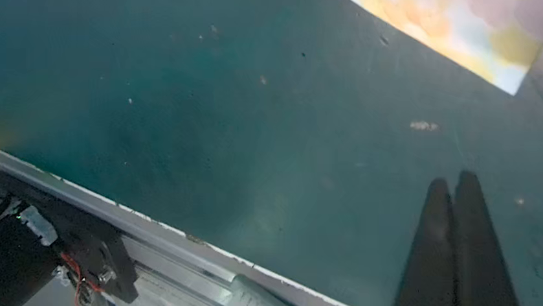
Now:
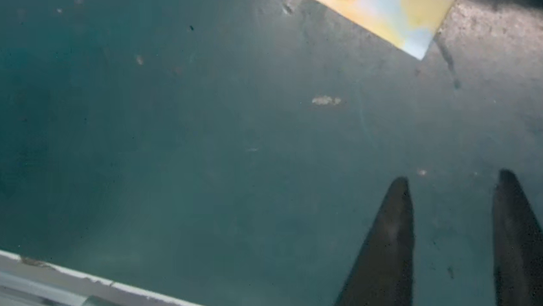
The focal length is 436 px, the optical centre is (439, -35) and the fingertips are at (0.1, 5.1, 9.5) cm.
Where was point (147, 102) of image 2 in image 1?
[271, 117]
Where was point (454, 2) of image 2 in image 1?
out of view
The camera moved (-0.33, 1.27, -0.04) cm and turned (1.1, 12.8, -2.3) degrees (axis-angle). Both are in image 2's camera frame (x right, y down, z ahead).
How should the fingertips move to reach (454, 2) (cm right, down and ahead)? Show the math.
Same point in image 1: out of view, so can't triangulate
Depth by eye ≈ 12.6 cm
Right of the camera = (x − centre x) × depth / focal length = (454 − 439) × 12.6 / 436 = 0.4 cm
Down from the camera = (y − centre y) × depth / focal length = (2 − (-35)) × 12.6 / 436 = 1.1 cm
Offset = (right, down, depth) − fingertips = (0.4, 1.1, 12.6) − (0.1, 5.1, 9.5) = (0.3, -4.0, 3.1) cm
Would the fingertips close on that exact spot? no
